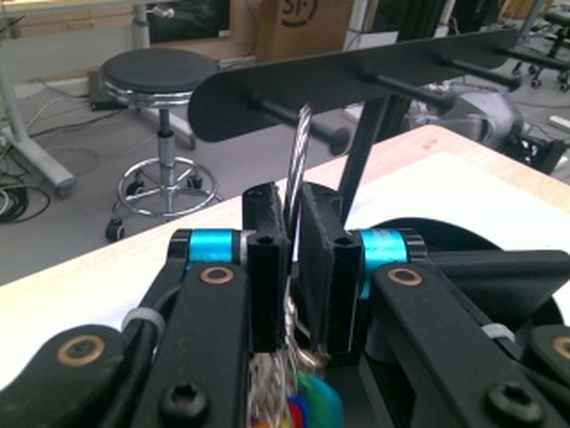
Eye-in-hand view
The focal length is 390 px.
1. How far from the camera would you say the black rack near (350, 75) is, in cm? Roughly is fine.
17 cm
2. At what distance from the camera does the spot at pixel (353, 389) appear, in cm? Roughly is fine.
25 cm
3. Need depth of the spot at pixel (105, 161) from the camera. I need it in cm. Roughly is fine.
153 cm
